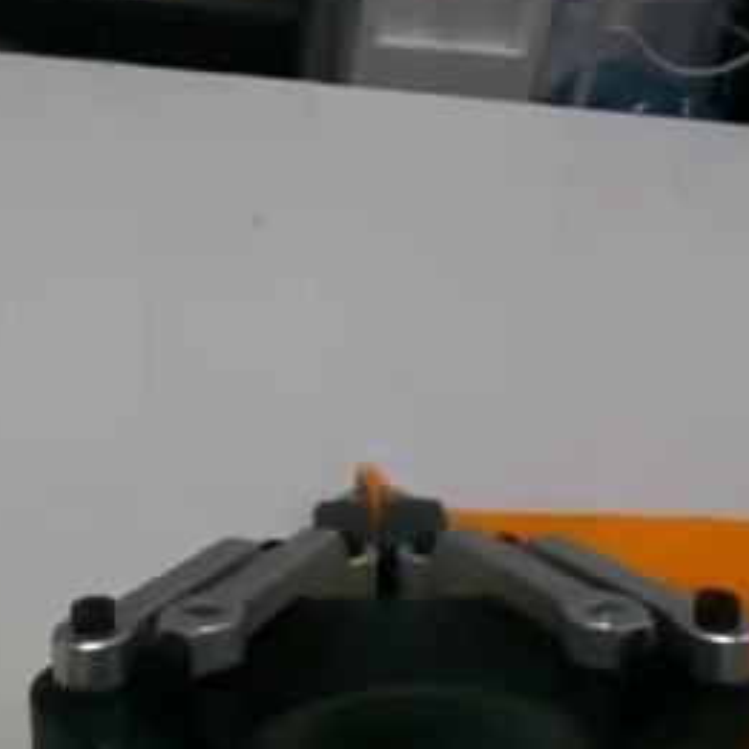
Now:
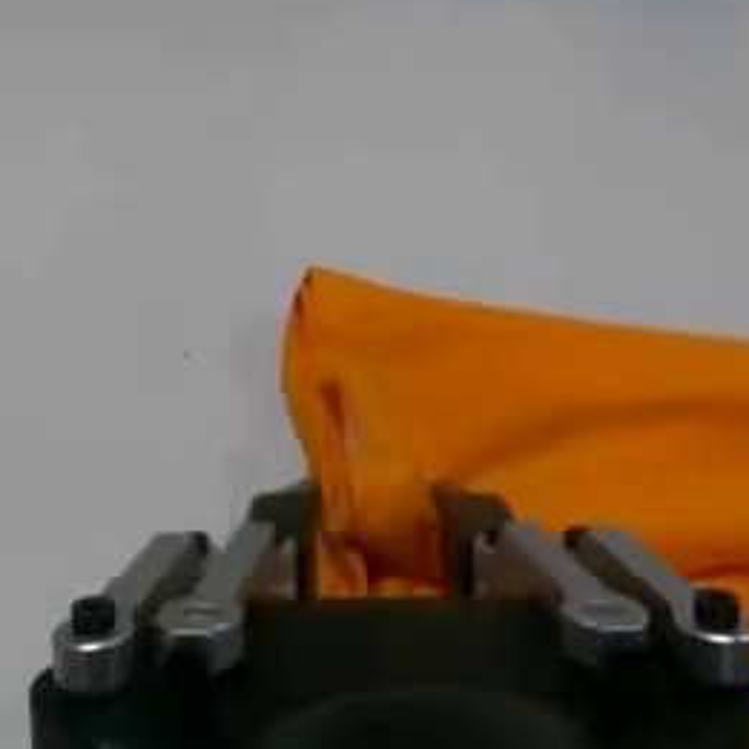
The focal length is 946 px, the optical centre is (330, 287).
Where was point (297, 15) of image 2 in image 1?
[324, 262]
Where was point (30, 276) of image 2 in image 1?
out of view
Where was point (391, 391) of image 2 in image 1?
out of view
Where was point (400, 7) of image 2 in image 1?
[479, 233]
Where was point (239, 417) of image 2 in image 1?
out of view
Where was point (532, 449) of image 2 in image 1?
out of view
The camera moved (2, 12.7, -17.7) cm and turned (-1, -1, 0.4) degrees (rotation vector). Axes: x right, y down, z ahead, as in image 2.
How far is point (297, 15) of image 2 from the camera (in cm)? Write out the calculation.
In image 1: (324, 262)
Lens distortion: small
Corrected for the turn = (324, 262) rotated by (1, 1, -0.4) degrees = (340, 245)
Disparity in y = 245 - 15 = 230 px
Pixels from centre = 245 - 287 = -42 px
Depth = (focal length * move down - pixels from centre * move ahead) / disparity = (946 * 12.7 - (-42) * (-17.7)) / 230 = (12014.2 - 743.4) / 230 = 11270.8 / 230 = 49.0 cm
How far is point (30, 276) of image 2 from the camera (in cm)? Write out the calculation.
In image 1: out of view, so can't triangulate
Estimated depth ≈ 29.0 cm
